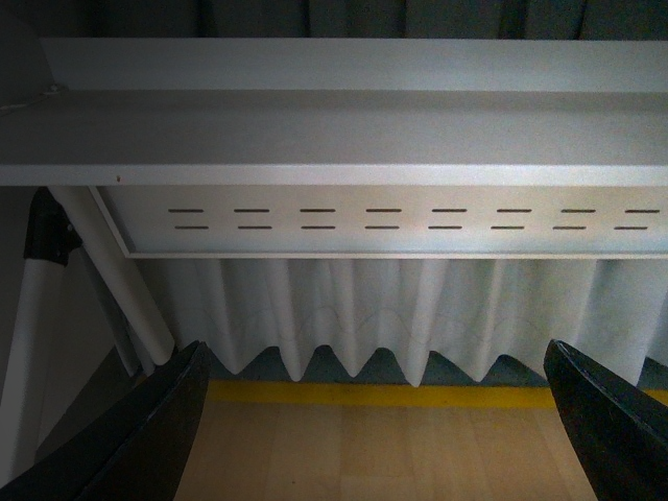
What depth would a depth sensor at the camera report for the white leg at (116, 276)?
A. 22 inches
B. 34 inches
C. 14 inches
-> A. 22 inches
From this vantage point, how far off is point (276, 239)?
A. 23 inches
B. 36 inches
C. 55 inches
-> A. 23 inches
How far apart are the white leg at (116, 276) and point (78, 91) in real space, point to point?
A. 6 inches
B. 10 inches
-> B. 10 inches
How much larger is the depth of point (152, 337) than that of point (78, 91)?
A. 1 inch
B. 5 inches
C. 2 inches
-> B. 5 inches
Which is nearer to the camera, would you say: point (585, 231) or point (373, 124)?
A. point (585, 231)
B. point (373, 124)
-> B. point (373, 124)
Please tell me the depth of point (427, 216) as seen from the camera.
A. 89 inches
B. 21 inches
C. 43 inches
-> B. 21 inches
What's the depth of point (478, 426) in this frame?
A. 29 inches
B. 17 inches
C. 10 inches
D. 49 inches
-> A. 29 inches
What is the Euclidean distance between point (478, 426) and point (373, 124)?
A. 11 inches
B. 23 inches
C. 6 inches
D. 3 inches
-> B. 23 inches
